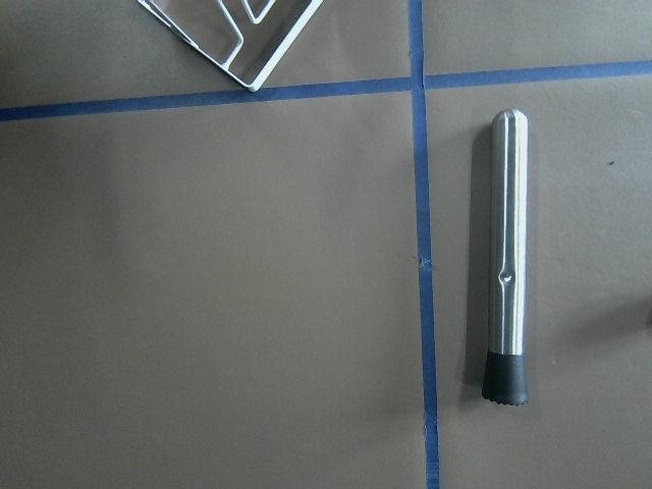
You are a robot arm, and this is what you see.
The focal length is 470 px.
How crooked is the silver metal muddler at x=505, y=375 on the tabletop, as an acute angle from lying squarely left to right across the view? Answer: 88 deg
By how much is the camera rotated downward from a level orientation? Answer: 85 deg
